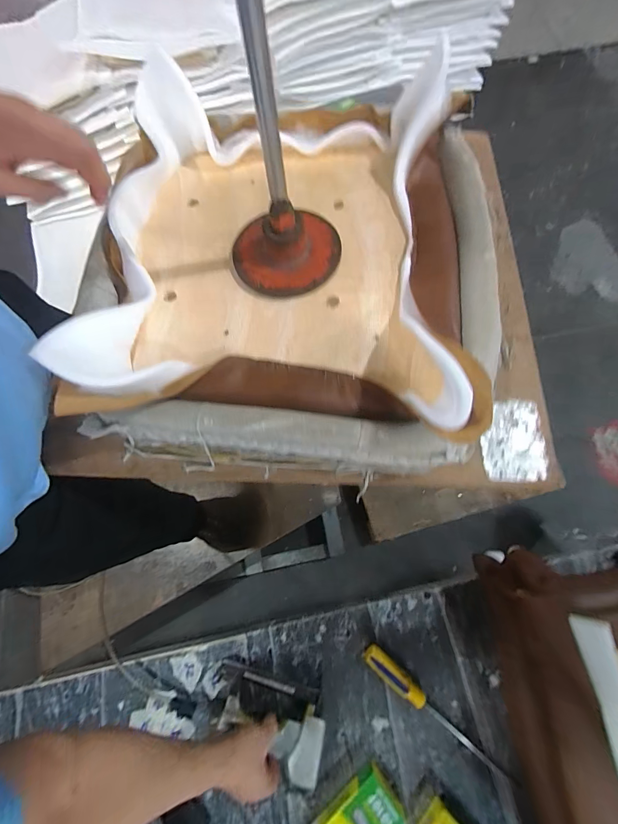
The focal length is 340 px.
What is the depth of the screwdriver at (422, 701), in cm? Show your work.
Opposite edges: (371, 644), (513, 784)
True span parallel to the image plane ≈ 32.5 cm
Span in pixels = √((513 - 371)² + (784 - 644)²) = 199 px
Depth = focal length × true span / span in pixels = 340 × 32.5 / 199 = 55.5 cm
